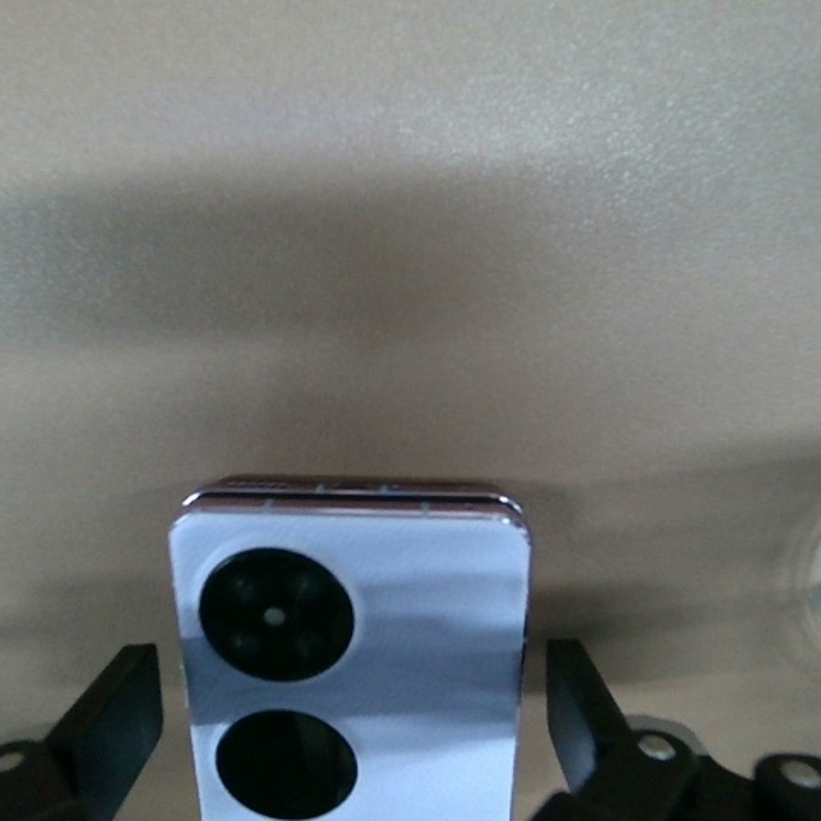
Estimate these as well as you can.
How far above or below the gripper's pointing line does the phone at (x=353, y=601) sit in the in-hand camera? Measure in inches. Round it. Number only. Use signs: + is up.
1
